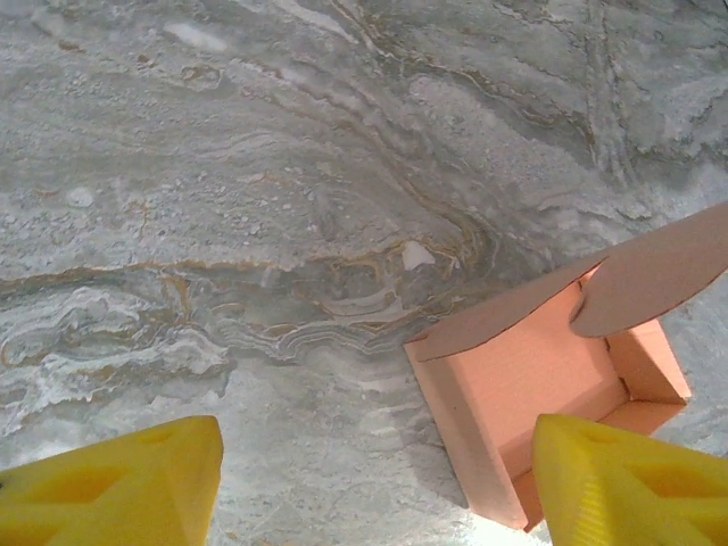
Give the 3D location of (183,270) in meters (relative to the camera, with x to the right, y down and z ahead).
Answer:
(-0.093, -0.002, 0.222)

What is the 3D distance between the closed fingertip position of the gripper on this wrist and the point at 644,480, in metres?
0.048

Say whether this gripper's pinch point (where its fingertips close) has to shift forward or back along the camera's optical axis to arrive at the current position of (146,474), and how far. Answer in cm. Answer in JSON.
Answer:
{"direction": "back", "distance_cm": 2.7}

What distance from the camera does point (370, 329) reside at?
0.251 m

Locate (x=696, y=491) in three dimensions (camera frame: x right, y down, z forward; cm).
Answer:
(4.9, 3.3, 6.6)

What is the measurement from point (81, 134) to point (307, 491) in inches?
8.23

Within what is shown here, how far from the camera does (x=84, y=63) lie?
0.747 feet

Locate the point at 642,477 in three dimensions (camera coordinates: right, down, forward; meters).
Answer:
(0.041, 0.031, 0.067)

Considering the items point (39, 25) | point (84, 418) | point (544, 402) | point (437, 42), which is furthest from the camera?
point (437, 42)

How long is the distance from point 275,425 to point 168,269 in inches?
3.69

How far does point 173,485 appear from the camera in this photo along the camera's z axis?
0.073 metres

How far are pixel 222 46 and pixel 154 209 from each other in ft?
0.359

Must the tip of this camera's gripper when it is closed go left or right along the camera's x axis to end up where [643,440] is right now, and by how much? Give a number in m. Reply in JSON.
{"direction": "right", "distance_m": 0.045}

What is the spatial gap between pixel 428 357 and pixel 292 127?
0.153m

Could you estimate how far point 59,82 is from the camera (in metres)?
0.221

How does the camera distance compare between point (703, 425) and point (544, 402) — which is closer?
point (544, 402)

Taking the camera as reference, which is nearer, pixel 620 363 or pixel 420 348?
pixel 420 348

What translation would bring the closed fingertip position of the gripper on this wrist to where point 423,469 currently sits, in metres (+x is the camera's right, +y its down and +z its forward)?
(0.028, 0.072, 0.150)

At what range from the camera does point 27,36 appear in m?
0.221

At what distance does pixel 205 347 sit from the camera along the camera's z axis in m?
0.217

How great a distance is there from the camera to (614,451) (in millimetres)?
71

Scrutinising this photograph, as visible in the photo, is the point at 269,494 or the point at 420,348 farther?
the point at 420,348

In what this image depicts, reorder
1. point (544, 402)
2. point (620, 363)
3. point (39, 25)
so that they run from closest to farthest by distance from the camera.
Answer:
point (39, 25), point (544, 402), point (620, 363)

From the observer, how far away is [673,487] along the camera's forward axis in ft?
0.227

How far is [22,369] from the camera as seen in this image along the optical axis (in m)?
0.188

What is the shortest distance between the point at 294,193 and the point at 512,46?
229 millimetres

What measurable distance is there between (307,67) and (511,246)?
176 mm
